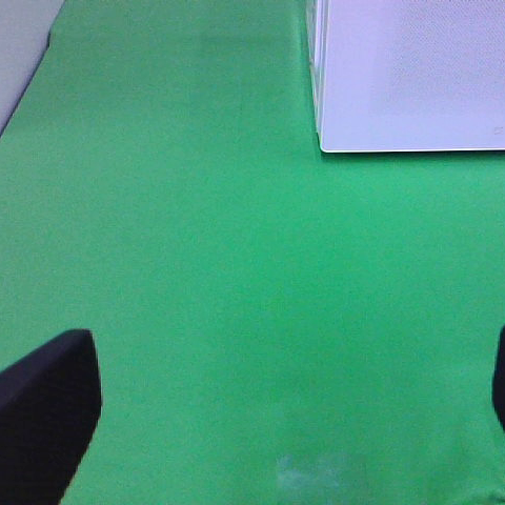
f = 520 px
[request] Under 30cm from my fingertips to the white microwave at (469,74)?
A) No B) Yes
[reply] A)
